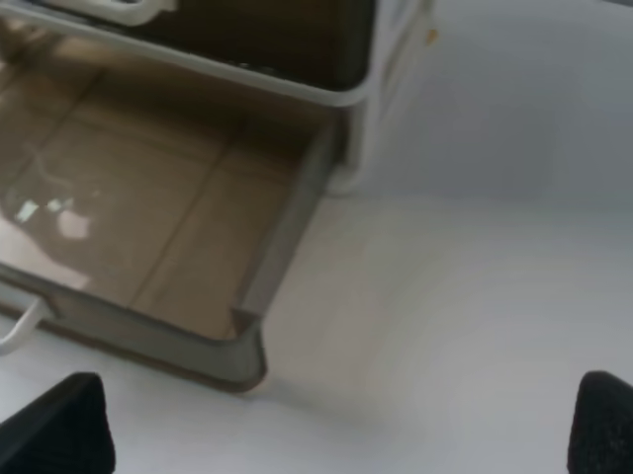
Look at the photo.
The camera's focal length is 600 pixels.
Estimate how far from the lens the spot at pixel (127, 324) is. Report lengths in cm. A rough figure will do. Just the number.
31
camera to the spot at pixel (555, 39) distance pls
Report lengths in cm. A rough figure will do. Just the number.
52
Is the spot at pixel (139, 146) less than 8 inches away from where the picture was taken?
no
